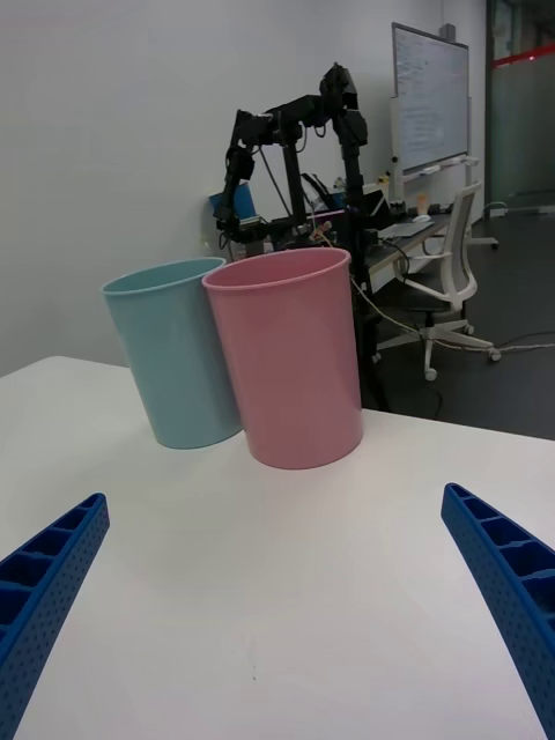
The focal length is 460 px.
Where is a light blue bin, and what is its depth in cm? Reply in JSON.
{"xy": [174, 353], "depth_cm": 54.9}
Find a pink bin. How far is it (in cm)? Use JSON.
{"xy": [288, 359], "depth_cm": 46.4}
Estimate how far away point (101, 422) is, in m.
0.729
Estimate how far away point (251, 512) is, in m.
0.473
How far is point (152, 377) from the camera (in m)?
0.570
